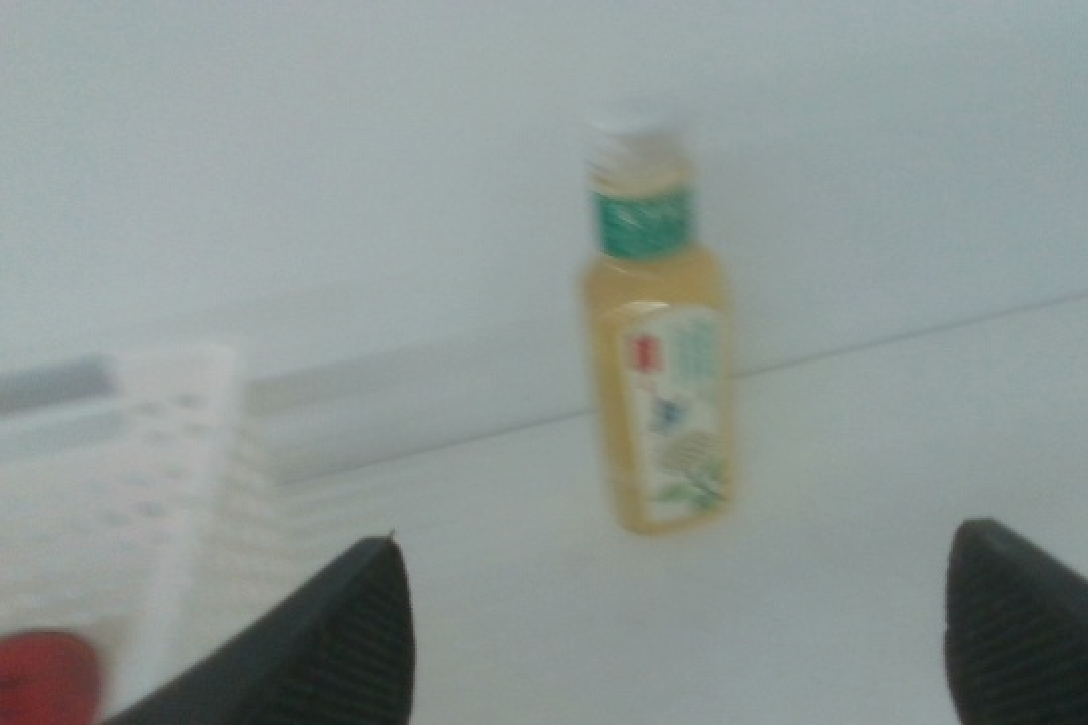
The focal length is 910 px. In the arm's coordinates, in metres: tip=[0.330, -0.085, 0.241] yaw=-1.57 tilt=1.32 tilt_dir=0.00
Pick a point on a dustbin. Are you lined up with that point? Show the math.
Dustbin: at (150, 454)
Where the gripper would land if lowered straight down: below the image
Gap right in the image ~ -0.215 m
Gap up in the image ~ 0.211 m
Image right, in the arm's axes = (cos(yaw), sin(yaw)) = (cos(-1.57), sin(-1.57)) = (0.001, -1.000)
Image up, in the arm's axes = (-sin(yaw), cos(yaw)) = (1.000, 0.001)
Move = gap right * image right + gap up * image up = -0.215 * (0.001, -1.000) + 0.211 * (1.000, 0.001) = (0.211, 0.215) m
Goal = tip + move = (0.330, -0.085) + (0.211, 0.215) = (0.541, 0.130) m
Distance to move = sqrt(0.211**2 + 0.215**2) = 0.301 m
Lined up (within 0.02 m)? 0.301 >= 0.02, so no
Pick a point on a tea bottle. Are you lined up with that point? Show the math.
Tea bottle: at (659, 345)
Where the gripper would land if lowered straight down: below the image
Gap right in the image ~ -0.003 m
Gap up in the image ~ 0.238 m
Image right, in the arm's axes = (cos(yaw), sin(yaw)) = (cos(-1.57), sin(-1.57)) = (0.001, -1.000)
Image up, in the arm's axes = (-sin(yaw), cos(yaw)) = (1.000, 0.001)
Move = gap right * image right + gap up * image up = -0.003 * (0.001, -1.000) + 0.238 * (1.000, 0.001) = (0.238, 0.003) m
Goal = tip + move = (0.330, -0.085) + (0.238, 0.003) = (0.568, -0.082) m
Distance to move = sqrt(0.238**2 + 0.003**2) = 0.238 m
Lined up (within 0.02 m)? 0.238 >= 0.02, so no
